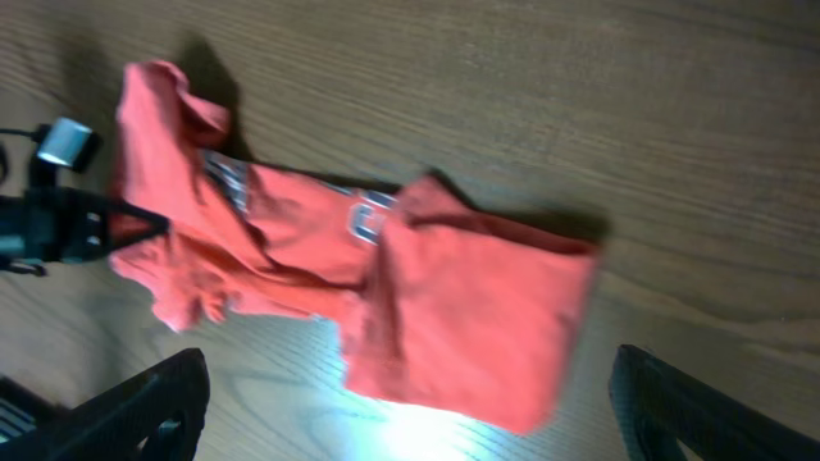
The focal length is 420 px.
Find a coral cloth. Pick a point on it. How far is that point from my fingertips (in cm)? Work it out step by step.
Where the fingertips would meet: at (405, 381), depth: about 9.5 cm
Coral cloth: at (449, 286), depth: about 33.2 cm
Forward = object depth - fingertip depth = 33.2 - 9.5 = 23.7 cm
Right of the fingertips: about 3.5 cm
Down from the fingertips: about 1.1 cm
Total distance = sqrt(forward^2 + right^2 + down^2) = sqrt(23.7^2 + 3.5^2 + 1.1^2) = 24.0 cm
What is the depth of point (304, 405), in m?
0.413
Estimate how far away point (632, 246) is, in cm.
30.1
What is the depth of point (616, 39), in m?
0.286
